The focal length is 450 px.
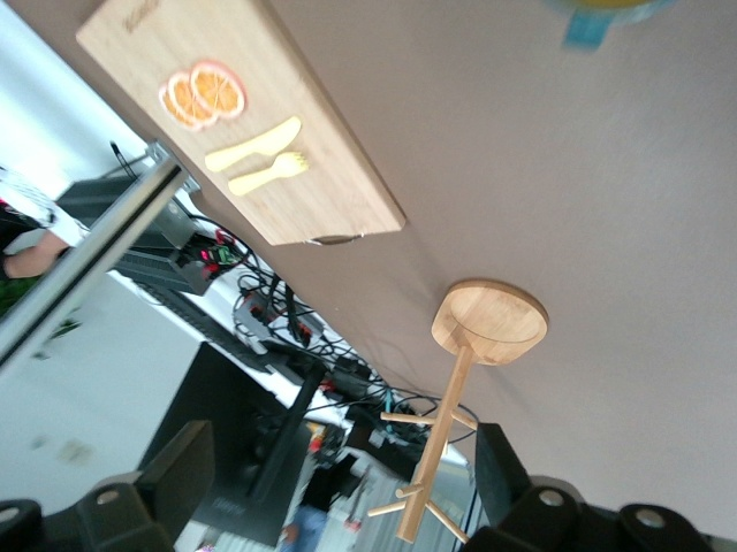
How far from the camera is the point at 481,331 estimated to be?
63.8 centimetres

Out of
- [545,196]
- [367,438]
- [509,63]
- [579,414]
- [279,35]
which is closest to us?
[509,63]

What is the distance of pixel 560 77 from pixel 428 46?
10.1cm

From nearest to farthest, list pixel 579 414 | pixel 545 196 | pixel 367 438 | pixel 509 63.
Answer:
pixel 509 63, pixel 545 196, pixel 579 414, pixel 367 438

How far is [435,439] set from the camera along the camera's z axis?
614 mm

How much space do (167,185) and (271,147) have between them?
0.670 ft

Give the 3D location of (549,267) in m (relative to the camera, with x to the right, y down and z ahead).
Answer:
(0.194, -0.015, 0.486)

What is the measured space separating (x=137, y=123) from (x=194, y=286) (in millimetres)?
353

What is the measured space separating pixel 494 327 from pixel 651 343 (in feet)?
0.607

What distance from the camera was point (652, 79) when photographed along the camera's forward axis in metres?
0.298

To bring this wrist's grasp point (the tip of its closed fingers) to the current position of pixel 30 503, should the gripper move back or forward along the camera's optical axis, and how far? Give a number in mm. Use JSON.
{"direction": "back", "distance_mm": 56}

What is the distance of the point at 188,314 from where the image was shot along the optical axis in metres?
1.149

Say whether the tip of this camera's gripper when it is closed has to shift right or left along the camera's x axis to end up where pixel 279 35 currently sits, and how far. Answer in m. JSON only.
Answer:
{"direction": "left", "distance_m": 0.069}

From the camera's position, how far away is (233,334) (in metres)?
1.205

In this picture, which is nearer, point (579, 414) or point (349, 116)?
point (349, 116)

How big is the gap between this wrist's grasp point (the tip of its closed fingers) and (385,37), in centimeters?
31.6

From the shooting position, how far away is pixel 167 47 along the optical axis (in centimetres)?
42.8

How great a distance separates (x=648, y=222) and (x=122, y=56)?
543mm

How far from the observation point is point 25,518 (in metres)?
0.098

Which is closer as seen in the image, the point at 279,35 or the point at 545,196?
the point at 279,35

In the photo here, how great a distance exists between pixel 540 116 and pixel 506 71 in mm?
46

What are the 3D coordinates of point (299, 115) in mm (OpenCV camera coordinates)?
(-70, -161, 432)

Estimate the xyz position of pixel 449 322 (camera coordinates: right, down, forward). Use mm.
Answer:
(113, 61, 653)

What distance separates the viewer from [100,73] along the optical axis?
52.5cm

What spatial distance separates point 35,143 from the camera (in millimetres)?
750

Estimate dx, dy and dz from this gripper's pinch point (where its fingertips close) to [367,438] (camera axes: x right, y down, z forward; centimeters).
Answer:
(-0.1, 36.3, 103.6)

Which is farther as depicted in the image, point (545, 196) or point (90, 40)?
point (90, 40)
